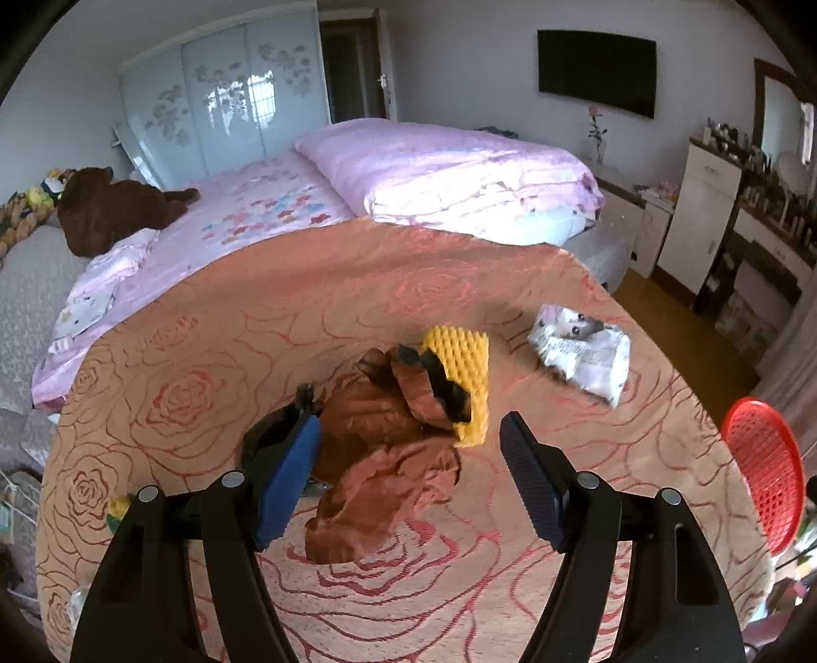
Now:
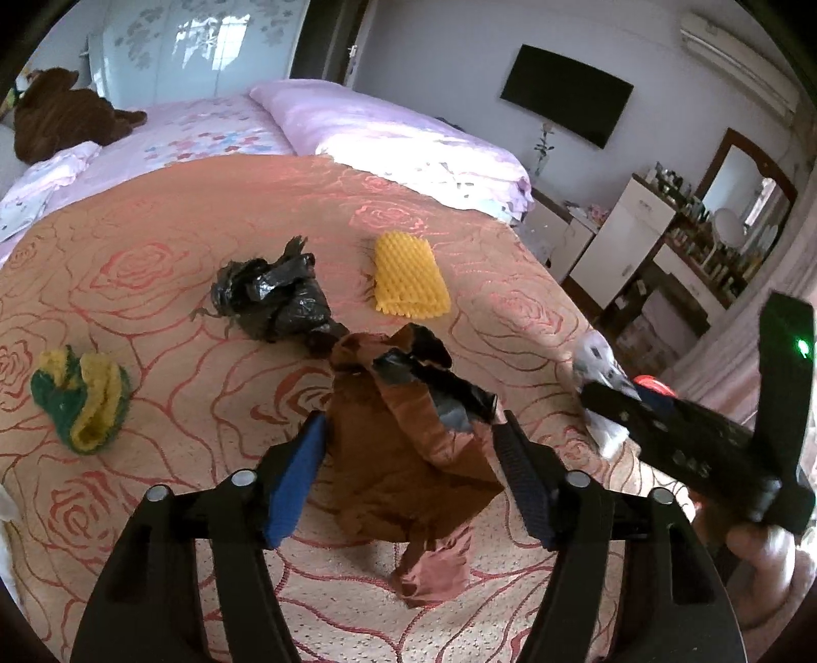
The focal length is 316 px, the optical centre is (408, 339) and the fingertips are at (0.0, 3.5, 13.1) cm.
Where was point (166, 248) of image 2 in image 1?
[206, 377]
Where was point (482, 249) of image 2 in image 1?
[543, 301]
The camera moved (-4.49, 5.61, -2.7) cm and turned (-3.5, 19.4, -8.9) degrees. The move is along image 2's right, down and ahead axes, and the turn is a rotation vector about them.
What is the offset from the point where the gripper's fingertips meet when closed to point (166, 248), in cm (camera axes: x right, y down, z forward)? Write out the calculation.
Match in image 1: (206, 377)
Lens distortion: too large to triangulate
Estimated depth ≈ 17.5 cm
Right of the camera ≈ -18.0 cm
Down from the camera ≈ -6.8 cm
From the fingertips = (right, down, depth) - fingertips = (-18.0, -6.8, 17.5) - (0.0, 3.5, 13.1) = (-18.0, -10.3, 4.4) cm
Between the fingers? no
